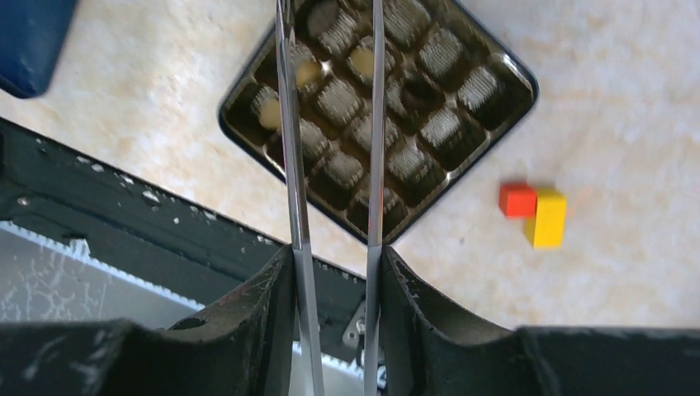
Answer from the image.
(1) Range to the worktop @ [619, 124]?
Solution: Close to 0.308 m.
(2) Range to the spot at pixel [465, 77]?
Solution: Close to 0.277 m.
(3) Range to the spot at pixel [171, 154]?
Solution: Close to 0.359 m.
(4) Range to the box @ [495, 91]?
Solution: Close to 0.293 m.
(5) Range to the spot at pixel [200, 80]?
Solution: Close to 0.329 m.
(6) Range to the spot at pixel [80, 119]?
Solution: Close to 0.354 m.
